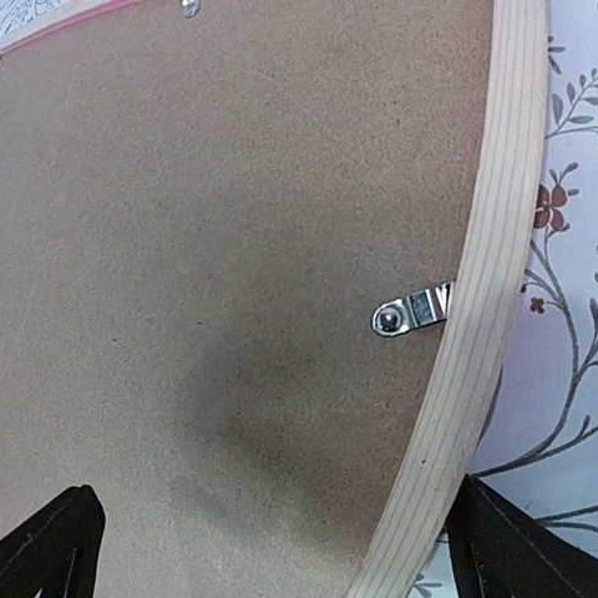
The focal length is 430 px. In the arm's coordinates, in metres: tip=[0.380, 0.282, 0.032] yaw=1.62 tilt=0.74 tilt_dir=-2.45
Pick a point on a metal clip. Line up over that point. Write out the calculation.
Metal clip: pixel (426, 308)
Going straight down, the gripper lands at: (306, 489)
Offset right in the image ≈ 0.034 m
Offset up in the image ≈ 0.049 m
Image right, in the arm's axes = (cos(yaw), sin(yaw)) = (cos(1.62), sin(1.62)) = (-0.049, 0.999)
Image up, in the arm's axes = (-sin(yaw), cos(yaw)) = (-0.999, -0.049)
Move = offset right × image right + offset up × image up = 0.034 × (-0.049, 0.999) + 0.049 × (-0.999, -0.049) = (-0.051, 0.032) m
New position = tip + move = (0.380, 0.282) + (-0.051, 0.032) = (0.329, 0.314) m
Distance to move = √((-0.051)² + 0.032²) = 0.060 m
Lined up before moving (within 0.02 m)? 0.060 ≥ 0.02, so no
